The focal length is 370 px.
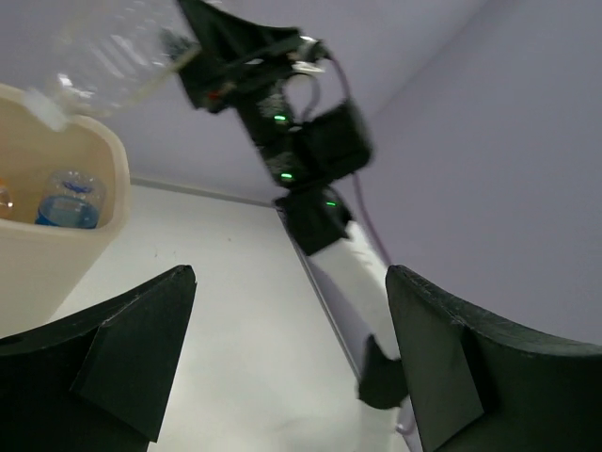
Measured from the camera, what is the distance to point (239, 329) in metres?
0.79

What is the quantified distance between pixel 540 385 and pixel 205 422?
669 mm

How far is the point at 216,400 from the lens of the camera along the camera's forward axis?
65.4 centimetres

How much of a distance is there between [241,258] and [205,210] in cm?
15.6

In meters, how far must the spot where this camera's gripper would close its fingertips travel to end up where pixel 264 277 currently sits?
0.81

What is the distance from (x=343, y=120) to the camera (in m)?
0.36

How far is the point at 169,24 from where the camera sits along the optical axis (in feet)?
1.15

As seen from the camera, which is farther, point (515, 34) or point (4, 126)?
point (515, 34)

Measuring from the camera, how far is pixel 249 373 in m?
0.74

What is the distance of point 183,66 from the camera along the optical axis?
363mm

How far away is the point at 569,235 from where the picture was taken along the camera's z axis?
72.3cm

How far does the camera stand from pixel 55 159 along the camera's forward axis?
1.650 ft

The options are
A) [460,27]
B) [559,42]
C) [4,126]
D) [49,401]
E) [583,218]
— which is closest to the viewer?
[49,401]

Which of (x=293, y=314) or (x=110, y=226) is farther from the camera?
(x=293, y=314)

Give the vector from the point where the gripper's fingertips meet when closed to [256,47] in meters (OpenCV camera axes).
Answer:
(-0.039, -0.189, 0.194)

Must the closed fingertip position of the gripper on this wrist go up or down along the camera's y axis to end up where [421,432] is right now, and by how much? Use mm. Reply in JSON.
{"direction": "down", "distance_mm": 43}

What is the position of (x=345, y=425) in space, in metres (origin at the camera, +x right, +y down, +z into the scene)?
(0.096, 0.440, 0.831)

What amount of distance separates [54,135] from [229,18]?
30.7 cm

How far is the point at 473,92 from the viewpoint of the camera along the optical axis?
869mm

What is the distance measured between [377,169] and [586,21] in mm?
527

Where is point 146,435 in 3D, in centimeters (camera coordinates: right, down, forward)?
(-4.5, 5.9, 10.5)

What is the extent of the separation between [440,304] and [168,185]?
0.90 metres

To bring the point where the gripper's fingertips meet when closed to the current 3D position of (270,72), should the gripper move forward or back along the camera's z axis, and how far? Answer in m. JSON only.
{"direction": "forward", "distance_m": 0.206}

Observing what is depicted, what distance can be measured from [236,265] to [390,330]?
52.5 cm

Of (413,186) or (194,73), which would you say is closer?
(194,73)

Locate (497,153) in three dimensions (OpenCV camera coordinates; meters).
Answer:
(0.437, -0.175, 0.825)

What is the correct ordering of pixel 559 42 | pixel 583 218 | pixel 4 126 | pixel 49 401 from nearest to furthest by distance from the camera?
pixel 49 401 → pixel 4 126 → pixel 583 218 → pixel 559 42
